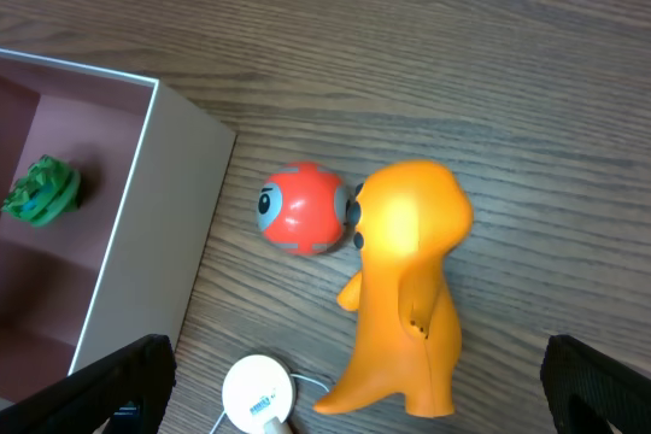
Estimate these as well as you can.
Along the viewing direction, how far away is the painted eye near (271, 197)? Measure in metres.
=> Looks like 0.228m.
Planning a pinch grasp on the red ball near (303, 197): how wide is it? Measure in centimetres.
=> About 5.2cm.
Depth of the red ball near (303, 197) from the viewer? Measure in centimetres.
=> It's about 22.5cm away.
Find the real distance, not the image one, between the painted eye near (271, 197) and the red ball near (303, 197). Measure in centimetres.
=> Looks like 1.9cm.
